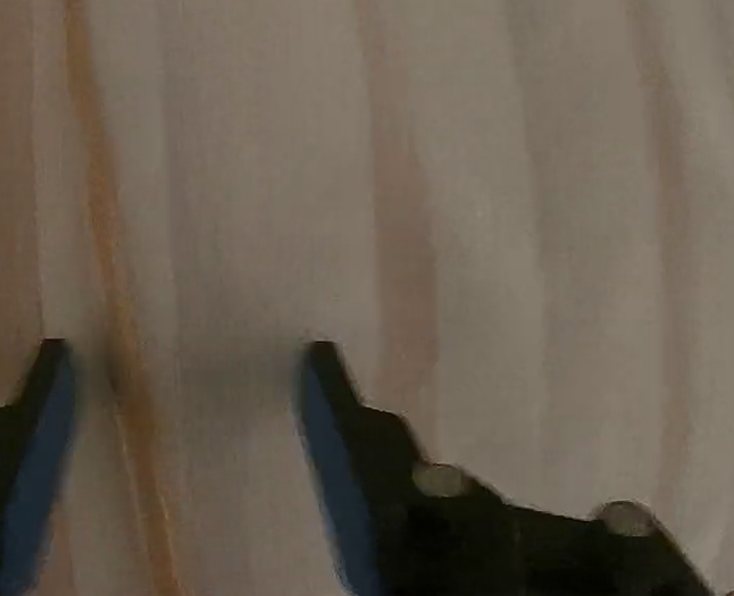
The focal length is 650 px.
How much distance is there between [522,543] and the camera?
8.1 centimetres

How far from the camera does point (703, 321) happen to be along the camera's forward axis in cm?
16.3

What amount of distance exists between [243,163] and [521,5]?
7.9cm

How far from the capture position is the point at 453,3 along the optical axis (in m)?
0.137

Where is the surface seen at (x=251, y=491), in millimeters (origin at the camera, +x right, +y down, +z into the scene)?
(-22, 41, 131)

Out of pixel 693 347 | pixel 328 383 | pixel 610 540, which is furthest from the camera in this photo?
pixel 693 347

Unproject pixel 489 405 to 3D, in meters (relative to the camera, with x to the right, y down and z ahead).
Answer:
(0.029, 0.024, 0.145)

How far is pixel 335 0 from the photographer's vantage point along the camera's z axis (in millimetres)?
130

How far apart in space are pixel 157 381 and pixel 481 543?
0.246 ft

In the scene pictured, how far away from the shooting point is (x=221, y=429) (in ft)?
0.421

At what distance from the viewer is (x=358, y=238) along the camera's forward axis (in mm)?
134

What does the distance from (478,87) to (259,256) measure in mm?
62

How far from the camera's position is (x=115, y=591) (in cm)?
12.4

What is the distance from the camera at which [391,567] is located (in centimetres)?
7.5

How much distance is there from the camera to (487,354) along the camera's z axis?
5.66 inches

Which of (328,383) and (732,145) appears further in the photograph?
(732,145)

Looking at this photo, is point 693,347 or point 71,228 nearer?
point 71,228

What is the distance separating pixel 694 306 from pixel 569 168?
0.056 metres

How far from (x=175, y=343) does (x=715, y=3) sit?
0.180 meters

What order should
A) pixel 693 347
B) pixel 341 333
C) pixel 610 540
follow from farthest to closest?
1. pixel 693 347
2. pixel 341 333
3. pixel 610 540

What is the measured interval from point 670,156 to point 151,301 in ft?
0.442

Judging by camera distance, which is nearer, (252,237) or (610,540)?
(610,540)

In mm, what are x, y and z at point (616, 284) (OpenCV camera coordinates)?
(63, -1, 153)
